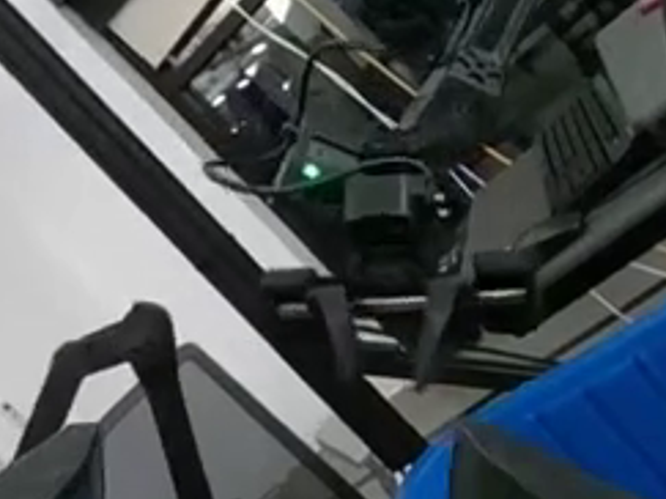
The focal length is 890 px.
Q1. depth of the spot at (x=193, y=34) relative to the spot at (x=113, y=146), how much more
Tell me briefly.
A1. 9.4 ft farther.

Q2. Need depth of the spot at (x=368, y=83) from the camera. Tell me briefly.
A2. About 12.3 ft from the camera.

Q3. Estimate the true distance between the spot at (x=193, y=34) and the spot at (x=113, y=146). Answer in a sentence.
A3. It comes to 9.9 ft.

Q4. Say the depth of the spot at (x=174, y=239). Answer in a sentence.
A4. It's about 2.6 ft away.

Q5. Tell me the distance from the viewpoint to the spot at (x=190, y=127). Tell me briefly.
A5. Roughly 12.1 ft from the viewpoint.

Q6. Camera-to-spot at (x=245, y=119) range? Answer in a sentence.
A6. It's about 12.2 ft away.

Q7. Distance of the spot at (x=80, y=234) from camera < 30 ft? Reply YES or NO.
A7. YES

